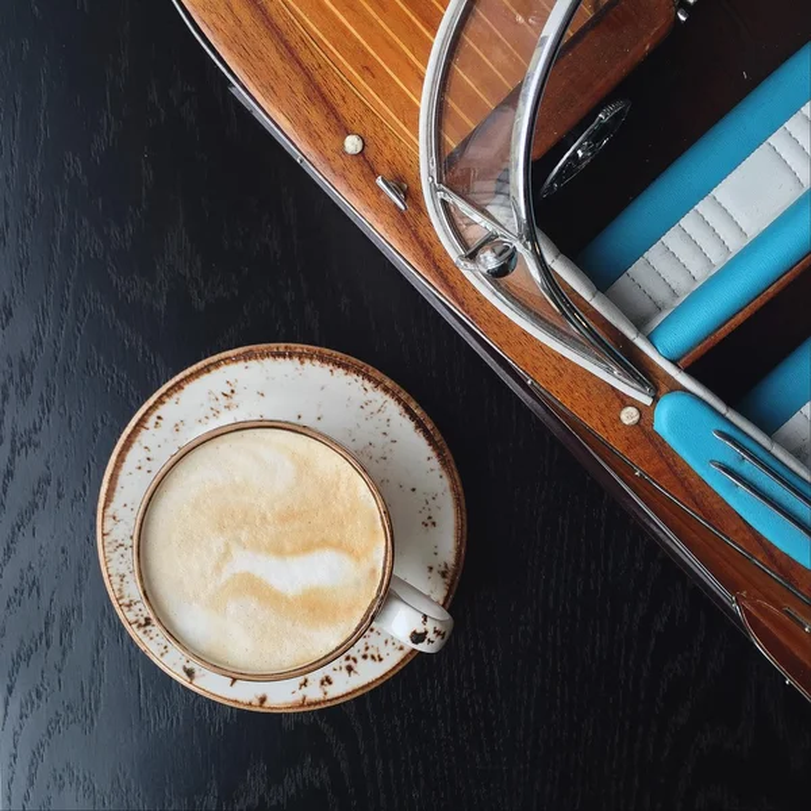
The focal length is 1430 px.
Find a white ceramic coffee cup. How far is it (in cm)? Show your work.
Pixel: (379, 612)
Edges: (149, 491), (446, 637)
Size in pixels = sqrt((446 - 149)**2 + (637 - 491)**2) = 331 px
Real size ~ 12.4 cm
Depth = focal length * real size / size in pixels = 1430 * 12.4 / 331 = 53.6 cm
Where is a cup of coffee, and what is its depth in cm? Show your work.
Pixel: (272, 556)
Edges: (145, 496), (448, 634)
Size in pixels = sqrt((448 - 145)**2 + (634 - 496)**2) = 333 px
Real size ~ 12.5 cm
Depth = focal length * real size / size in pixels = 1430 * 12.5 / 333 = 53.7 cm
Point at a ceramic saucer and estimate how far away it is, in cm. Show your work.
Pixel: (333, 415)
Edges: (103, 485), (462, 507)
Size in pixels = sqrt((462 - 103)**2 + (507 - 485)**2) = 360 px
Real size ~ 14.3 cm
Depth = focal length * real size / size in pixels = 1430 * 14.3 / 360 = 56.8 cm
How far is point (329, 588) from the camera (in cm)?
54.2
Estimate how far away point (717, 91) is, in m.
0.570
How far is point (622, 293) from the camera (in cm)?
55.0
